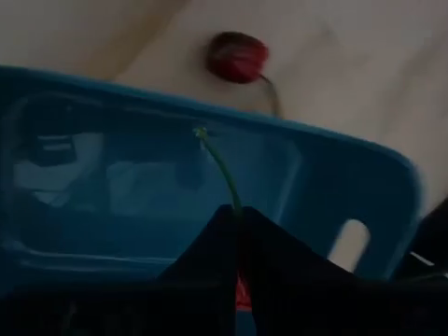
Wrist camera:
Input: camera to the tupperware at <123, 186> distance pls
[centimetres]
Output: 13.1 centimetres
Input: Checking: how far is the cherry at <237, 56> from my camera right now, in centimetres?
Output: 11.0 centimetres
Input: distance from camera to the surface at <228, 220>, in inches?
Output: 3.6 inches
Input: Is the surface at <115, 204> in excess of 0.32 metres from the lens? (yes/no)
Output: no
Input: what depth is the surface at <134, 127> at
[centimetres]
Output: 12.2 centimetres
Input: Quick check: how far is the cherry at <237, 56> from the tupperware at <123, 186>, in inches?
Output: 2.8 inches
